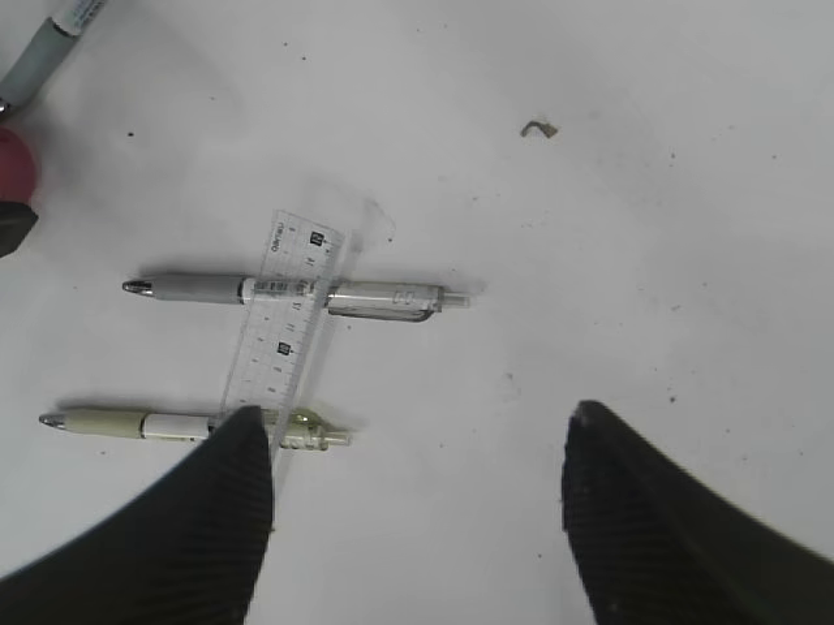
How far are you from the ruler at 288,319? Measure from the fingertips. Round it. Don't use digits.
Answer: Six inches.
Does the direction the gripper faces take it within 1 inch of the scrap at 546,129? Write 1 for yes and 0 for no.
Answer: 0
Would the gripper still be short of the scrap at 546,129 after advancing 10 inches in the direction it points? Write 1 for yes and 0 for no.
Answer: 0
